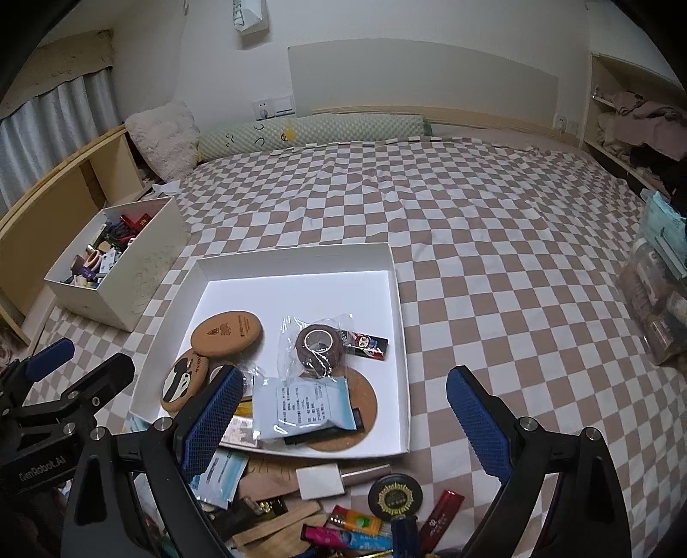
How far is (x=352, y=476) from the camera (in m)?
0.20

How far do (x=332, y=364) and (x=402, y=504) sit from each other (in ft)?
0.51

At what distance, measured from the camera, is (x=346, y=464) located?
0.20 metres

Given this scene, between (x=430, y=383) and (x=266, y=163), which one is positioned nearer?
(x=430, y=383)

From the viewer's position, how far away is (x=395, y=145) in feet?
2.48

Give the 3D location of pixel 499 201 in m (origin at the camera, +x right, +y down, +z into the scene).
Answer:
(0.345, -0.212, 0.498)

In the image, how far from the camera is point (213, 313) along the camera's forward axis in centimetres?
37.1

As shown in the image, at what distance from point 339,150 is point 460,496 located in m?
0.88

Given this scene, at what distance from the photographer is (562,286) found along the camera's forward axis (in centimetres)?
32.9

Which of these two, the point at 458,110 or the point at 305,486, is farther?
the point at 458,110

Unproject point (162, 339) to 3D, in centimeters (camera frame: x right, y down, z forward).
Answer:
(-25.3, 6.0, 29.8)

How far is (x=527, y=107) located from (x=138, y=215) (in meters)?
1.47

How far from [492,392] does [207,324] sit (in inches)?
14.32

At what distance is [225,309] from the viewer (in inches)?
14.70

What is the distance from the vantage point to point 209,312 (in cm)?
37.3

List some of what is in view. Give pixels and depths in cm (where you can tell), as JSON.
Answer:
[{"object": "white sachet", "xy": [301, 408], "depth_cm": 23.4}, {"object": "shallow white tray", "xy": [399, 301]}, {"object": "clear plastic bin", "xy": [657, 292]}, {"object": "deep white box", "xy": [141, 275], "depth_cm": 37.5}, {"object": "black round tin", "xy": [395, 494], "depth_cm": 18.2}, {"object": "bagged brown tape roll", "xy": [320, 346], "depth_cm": 27.0}]

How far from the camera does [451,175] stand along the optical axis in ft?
1.94
